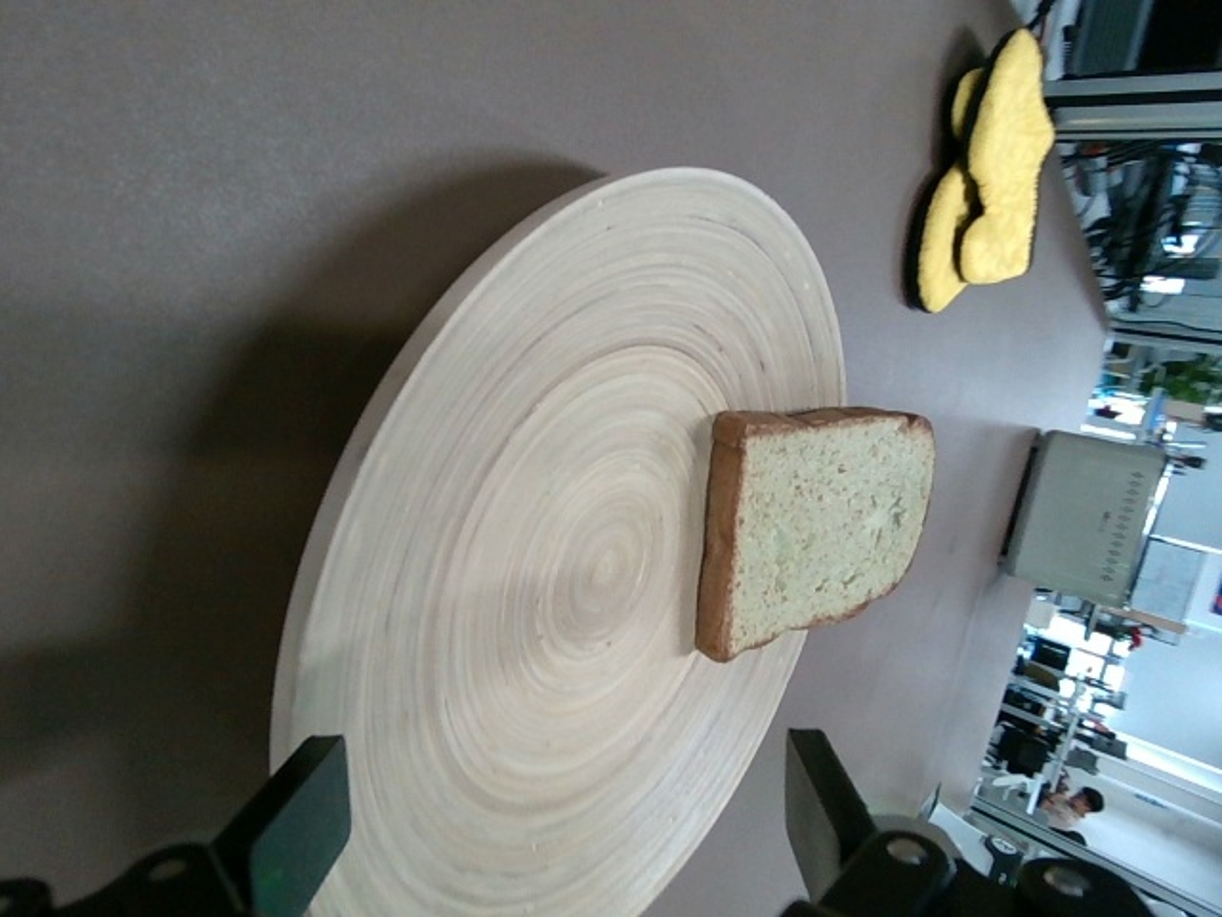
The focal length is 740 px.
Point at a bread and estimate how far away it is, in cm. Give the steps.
Location: (821, 526)
Edge pixels: (807, 627), (826, 408)
Size in the image = √((826 − 807)² + (627 − 408)²) = 220 px
Actual size ≈ 11.0 cm
Depth = focal length × actual size / size in the image = 740 × 11.0 / 220 = 37.0 cm
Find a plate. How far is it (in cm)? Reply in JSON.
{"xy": [516, 574], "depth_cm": 25.3}
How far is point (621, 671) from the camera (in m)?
0.321
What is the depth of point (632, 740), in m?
0.332
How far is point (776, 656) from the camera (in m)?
0.389
